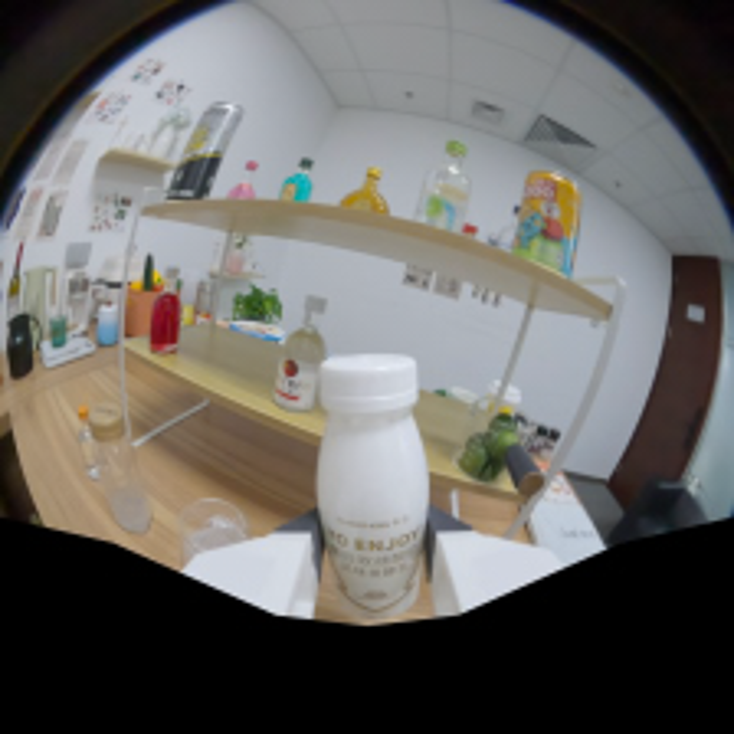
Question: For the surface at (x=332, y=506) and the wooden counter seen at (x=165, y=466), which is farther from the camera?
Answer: the wooden counter seen at (x=165, y=466)

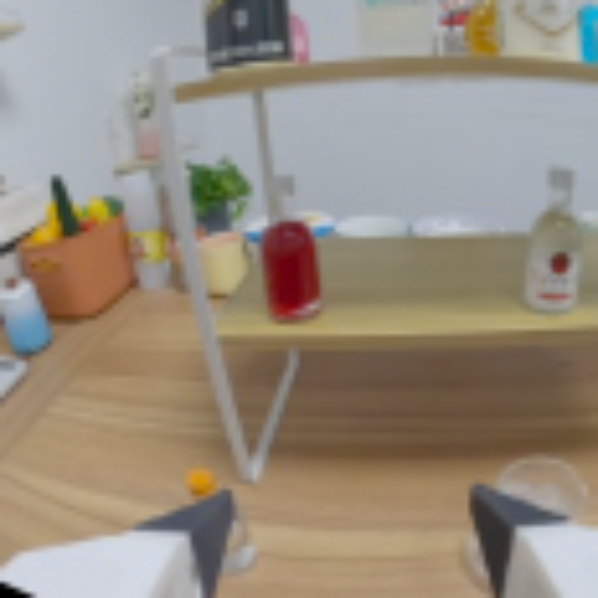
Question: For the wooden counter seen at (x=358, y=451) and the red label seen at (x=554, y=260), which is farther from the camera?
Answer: the wooden counter

